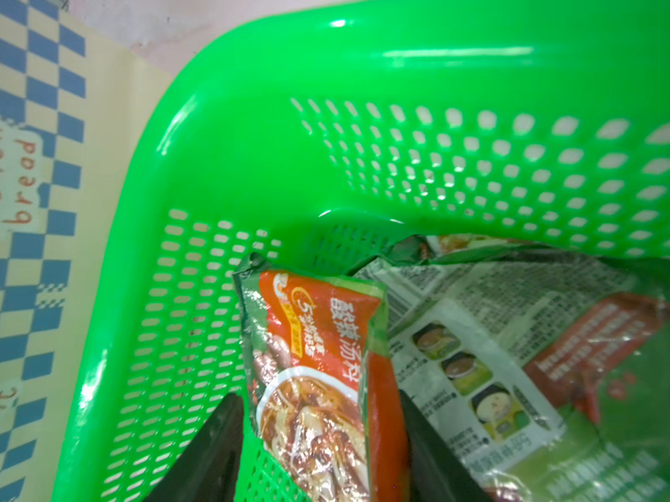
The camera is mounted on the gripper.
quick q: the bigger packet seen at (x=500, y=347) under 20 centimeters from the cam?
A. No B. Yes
B
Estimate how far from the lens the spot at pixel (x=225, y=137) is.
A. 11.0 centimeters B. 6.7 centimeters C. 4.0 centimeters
A
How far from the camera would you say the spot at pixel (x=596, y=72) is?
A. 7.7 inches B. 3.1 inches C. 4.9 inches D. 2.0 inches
D
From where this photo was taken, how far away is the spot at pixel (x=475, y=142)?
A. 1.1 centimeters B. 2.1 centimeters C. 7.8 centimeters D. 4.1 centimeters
C
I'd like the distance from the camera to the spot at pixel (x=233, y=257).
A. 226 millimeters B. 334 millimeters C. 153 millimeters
C
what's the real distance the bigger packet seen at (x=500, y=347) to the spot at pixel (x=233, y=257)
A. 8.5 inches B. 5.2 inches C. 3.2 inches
B
